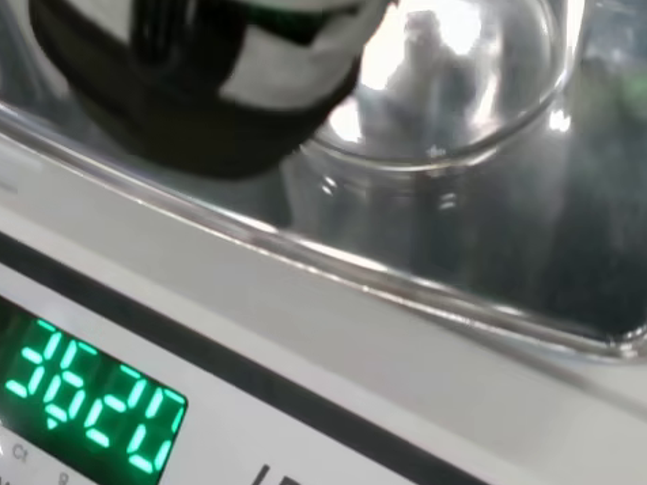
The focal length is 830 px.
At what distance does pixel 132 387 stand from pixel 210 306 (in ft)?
0.073

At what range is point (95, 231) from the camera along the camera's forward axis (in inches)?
7.11

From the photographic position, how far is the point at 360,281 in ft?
0.535

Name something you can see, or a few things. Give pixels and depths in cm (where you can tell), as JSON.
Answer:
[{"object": "beaker", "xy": [465, 67]}, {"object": "balance", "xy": [431, 387], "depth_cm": 15.3}]

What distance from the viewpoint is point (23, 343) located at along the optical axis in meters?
0.177

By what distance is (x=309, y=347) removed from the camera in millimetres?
161

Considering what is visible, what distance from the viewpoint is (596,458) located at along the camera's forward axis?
14.3 cm

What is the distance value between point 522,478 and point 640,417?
23 millimetres

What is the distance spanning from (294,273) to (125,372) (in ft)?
0.129

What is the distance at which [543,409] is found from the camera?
148mm

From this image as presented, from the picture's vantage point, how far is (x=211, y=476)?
15.6 centimetres

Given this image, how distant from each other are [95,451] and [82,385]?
0.014 m

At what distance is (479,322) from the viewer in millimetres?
156

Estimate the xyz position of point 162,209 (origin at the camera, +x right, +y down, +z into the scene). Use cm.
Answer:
(-3.4, -0.7, 17.8)

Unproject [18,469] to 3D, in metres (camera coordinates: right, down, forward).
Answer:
(-0.063, 0.047, 0.173)
